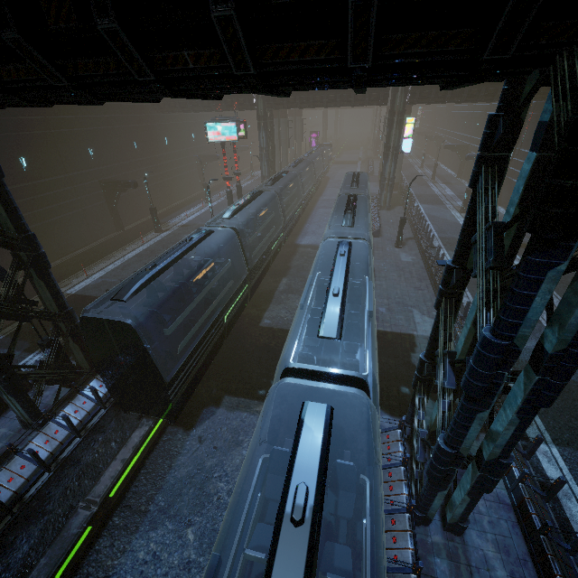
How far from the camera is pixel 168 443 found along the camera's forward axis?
11.3 m

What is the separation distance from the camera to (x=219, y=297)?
13.6 metres

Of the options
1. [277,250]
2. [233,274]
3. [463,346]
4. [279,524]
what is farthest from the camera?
[277,250]

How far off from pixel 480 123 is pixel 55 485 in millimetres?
55845

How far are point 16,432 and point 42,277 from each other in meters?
5.91

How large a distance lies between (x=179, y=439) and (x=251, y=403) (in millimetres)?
3131

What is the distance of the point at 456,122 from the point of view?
171ft

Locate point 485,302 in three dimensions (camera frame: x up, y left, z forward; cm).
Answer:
(-23, -343, 504)

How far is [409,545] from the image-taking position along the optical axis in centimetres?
704

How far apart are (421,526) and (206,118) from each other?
5061cm

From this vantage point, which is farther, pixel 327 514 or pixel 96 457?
pixel 96 457

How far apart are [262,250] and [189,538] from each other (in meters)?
14.4

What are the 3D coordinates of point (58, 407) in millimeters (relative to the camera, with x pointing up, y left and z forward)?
(-4748, 9226, 11555)

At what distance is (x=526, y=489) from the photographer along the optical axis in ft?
26.4

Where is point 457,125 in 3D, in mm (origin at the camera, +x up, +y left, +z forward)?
(29049, -30015, 51500)

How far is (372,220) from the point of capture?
28.6 m

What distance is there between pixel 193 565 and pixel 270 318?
11593mm

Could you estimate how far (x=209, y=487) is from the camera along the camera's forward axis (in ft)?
32.6

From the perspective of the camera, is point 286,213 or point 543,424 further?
point 286,213

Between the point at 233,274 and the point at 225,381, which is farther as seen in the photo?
the point at 233,274

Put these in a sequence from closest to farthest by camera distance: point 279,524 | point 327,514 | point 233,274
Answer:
1. point 279,524
2. point 327,514
3. point 233,274

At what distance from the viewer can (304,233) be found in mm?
30328

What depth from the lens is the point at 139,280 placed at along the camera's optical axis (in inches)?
384
